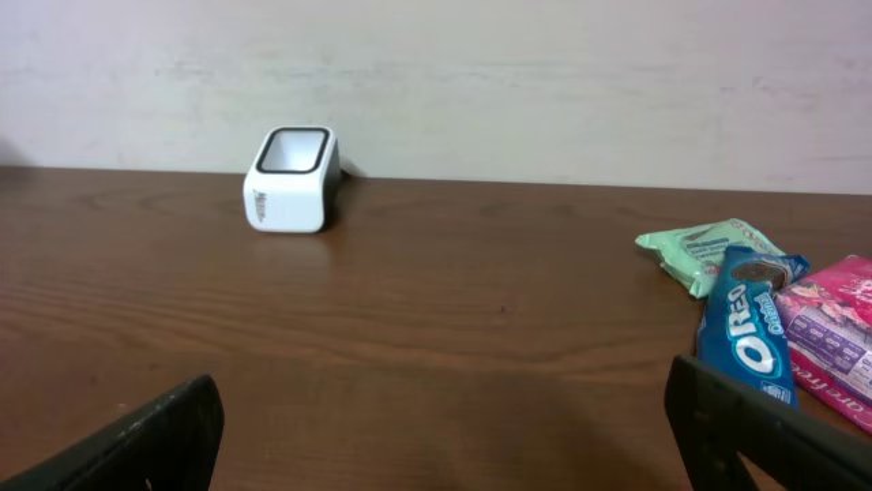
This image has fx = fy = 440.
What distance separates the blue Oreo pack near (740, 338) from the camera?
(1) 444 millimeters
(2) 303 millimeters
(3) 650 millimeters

2

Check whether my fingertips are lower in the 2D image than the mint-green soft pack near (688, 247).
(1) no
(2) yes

2

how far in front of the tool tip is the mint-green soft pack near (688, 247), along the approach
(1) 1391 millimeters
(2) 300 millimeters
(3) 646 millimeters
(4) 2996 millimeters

2

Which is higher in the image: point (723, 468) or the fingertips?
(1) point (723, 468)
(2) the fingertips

2

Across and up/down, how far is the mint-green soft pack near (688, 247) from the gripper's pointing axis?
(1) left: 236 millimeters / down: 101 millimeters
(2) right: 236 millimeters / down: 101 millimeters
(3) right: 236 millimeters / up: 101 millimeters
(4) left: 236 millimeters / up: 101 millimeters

2

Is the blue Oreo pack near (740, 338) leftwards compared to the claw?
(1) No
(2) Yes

1

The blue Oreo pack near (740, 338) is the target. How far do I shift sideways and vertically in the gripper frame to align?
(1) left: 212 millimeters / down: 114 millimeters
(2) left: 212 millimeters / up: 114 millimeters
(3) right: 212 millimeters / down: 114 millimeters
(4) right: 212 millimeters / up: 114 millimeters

3

